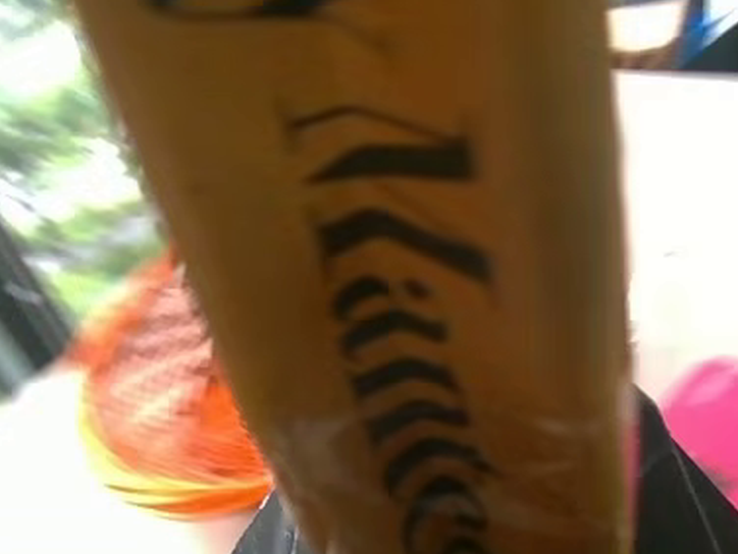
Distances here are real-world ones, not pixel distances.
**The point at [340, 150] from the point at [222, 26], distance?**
1.0 centimeters

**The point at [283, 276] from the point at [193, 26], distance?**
1.6 centimeters

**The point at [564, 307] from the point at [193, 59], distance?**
2.8 centimeters

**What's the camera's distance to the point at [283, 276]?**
5.0 centimeters

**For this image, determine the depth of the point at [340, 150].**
4.7 centimeters

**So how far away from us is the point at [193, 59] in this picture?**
4.3 centimeters

